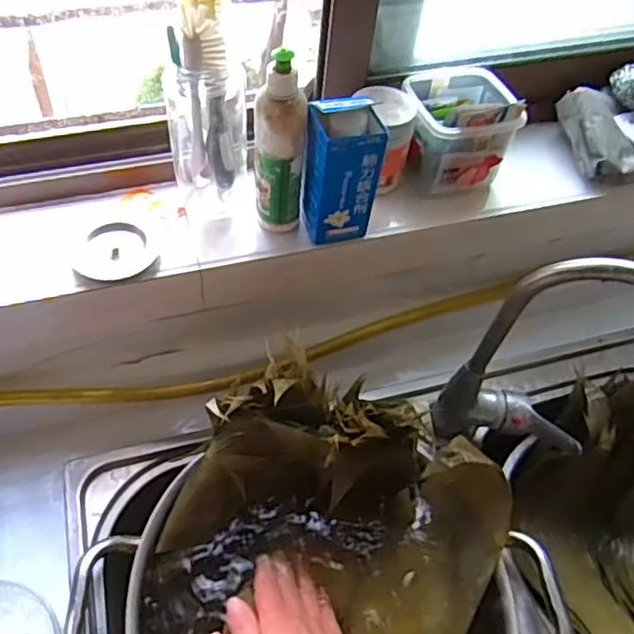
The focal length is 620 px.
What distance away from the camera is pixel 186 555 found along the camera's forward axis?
1.829 ft

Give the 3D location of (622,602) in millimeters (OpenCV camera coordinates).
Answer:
(316, 295, 698)

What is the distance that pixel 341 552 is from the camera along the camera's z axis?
57.1 cm

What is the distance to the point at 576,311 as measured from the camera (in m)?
0.80

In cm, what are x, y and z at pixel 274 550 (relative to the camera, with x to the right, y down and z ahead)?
(-4.0, 21.1, 57.8)

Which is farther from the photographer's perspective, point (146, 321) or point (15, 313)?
point (15, 313)

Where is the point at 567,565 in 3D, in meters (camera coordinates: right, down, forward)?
(0.274, 0.271, 0.731)

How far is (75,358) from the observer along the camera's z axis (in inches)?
24.81

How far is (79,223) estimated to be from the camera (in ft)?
1.90

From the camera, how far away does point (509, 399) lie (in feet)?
2.16

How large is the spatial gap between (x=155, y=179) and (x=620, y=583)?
663 mm

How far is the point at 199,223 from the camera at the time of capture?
0.61 metres

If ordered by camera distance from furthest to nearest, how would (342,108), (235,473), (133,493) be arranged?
1. (133,493)
2. (235,473)
3. (342,108)

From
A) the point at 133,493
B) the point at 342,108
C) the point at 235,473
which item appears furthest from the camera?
the point at 133,493

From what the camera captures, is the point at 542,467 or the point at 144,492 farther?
the point at 542,467

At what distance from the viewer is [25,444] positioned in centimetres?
65.4

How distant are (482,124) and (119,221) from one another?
1.197 feet

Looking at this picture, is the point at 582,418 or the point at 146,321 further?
the point at 582,418

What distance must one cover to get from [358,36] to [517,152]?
291 millimetres

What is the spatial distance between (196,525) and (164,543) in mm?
31

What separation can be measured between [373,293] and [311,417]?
19.8cm

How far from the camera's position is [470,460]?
56.9 centimetres

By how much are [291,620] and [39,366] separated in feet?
1.11
